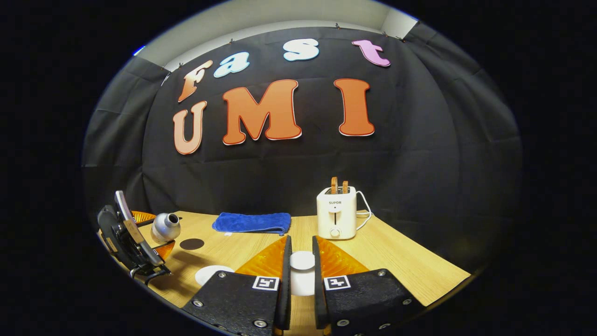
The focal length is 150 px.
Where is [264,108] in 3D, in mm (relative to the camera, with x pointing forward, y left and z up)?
(597, 156, 321)

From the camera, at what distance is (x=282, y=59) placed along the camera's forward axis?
0.561m

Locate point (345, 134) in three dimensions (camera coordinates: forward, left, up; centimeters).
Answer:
(57.0, -18.8, 17.5)

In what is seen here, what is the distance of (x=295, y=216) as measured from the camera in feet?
2.217

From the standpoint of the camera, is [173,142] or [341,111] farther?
[173,142]

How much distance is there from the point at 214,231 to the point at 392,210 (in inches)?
31.17

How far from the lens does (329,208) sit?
40.6 centimetres

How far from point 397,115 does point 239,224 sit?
0.866 meters

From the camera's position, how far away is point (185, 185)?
67.6 cm

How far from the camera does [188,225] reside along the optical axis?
0.543 m

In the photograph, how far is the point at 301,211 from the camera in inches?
26.14

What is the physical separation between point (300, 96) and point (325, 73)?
0.626 ft

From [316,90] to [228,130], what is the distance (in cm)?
45.6

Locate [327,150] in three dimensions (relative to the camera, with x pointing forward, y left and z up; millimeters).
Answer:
(599, -113, 98)

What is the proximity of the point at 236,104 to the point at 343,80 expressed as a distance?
1.691 ft

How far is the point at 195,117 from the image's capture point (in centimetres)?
62.6

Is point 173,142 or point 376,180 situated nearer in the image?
point 376,180

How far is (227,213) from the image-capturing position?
2.154 feet

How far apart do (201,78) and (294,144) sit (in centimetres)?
82.0

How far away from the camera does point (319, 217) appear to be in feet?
1.432

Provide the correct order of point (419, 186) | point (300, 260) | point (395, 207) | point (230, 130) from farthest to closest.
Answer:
point (230, 130) > point (395, 207) > point (419, 186) > point (300, 260)

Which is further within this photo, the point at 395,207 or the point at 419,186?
the point at 395,207

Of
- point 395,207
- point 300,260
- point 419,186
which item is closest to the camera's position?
point 300,260
